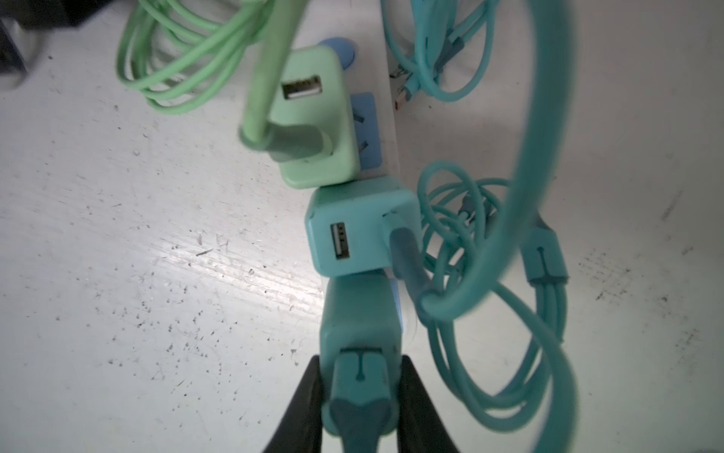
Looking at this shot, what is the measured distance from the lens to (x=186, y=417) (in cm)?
18.6

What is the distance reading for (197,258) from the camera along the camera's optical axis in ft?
0.537

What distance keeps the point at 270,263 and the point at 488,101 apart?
0.538 ft

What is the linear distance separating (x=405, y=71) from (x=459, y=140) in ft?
0.164

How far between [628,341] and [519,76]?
0.194m

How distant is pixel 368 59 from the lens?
0.118m

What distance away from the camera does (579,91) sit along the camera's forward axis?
0.152m

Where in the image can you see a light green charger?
[317,117]

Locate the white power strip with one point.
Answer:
(385, 98)

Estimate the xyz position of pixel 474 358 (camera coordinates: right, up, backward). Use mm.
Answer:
(82, -92, -183)

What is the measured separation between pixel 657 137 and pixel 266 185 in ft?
0.805

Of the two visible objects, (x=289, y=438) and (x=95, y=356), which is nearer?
(x=289, y=438)

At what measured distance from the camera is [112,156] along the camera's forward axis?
151mm

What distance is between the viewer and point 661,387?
19.2cm

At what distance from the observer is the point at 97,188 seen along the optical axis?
154 mm

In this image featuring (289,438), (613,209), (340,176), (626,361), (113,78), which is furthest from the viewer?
(626,361)

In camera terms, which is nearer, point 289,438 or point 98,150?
point 289,438

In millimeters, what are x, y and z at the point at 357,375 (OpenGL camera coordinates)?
(-1, -38, -68)

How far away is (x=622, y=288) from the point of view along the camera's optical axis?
0.176 metres

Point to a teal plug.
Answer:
(358, 321)
